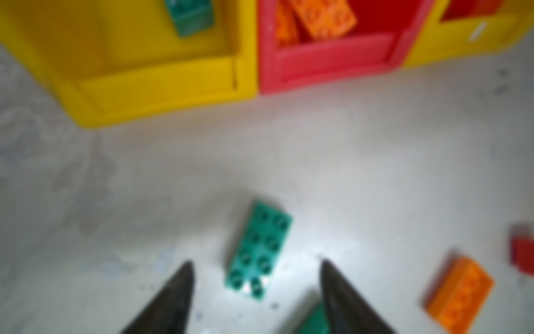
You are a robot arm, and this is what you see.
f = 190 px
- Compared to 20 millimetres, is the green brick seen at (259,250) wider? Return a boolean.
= true
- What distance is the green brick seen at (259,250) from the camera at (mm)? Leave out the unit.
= 143
